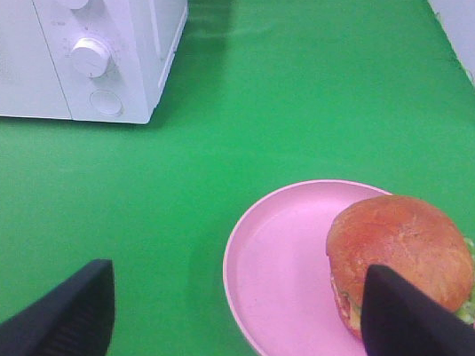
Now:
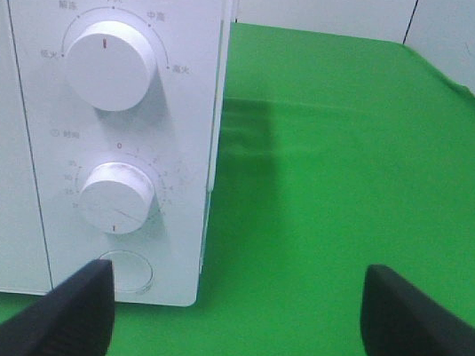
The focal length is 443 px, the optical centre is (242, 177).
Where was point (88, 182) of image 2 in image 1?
[73, 49]
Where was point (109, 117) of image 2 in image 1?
[78, 13]
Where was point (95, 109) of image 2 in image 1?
[69, 9]
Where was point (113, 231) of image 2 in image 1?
[91, 75]
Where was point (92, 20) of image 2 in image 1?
out of view
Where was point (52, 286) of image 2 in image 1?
[70, 113]
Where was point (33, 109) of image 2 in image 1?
[40, 10]
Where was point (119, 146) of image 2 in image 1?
[86, 29]
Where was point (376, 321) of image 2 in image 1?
on the gripper
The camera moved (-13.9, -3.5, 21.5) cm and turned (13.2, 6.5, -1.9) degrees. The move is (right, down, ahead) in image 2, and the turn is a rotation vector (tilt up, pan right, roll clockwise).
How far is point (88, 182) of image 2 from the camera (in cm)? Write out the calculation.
Same point in image 1: (73, 49)
Lens distortion: small
Without the rotation = (73, 49) rotated by (-13.2, -6.5, 1.9) degrees = (24, 145)
Parallax in x = 24 - 88 = -64 px
Pixels from centre = 24 - 242 = -218 px
Depth = (focal length × move right - pixels from centre × move ahead) / parallax = (443 × (-13.9) - (-218) × 21.5) / (-64) = (-6157.7 - (-4687)) / (-64) = -1470.7 / (-64) = 23.0 cm
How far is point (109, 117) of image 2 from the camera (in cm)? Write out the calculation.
Same point in image 1: (78, 13)
Lens distortion: small
Without the rotation = (78, 13) rotated by (-13.2, -6.5, 1.9) degrees = (34, 111)
Parallax in x = 34 - 109 = -75 px
Pixels from centre = 34 - 242 = -208 px
Depth = (focal length × move right - pixels from centre × move ahead) / parallax = (443 × (-13.9) - (-208) × 21.5) / (-75) = (-6157.7 - (-4472)) / (-75) = -1685.7 / (-75) = 22.5 cm
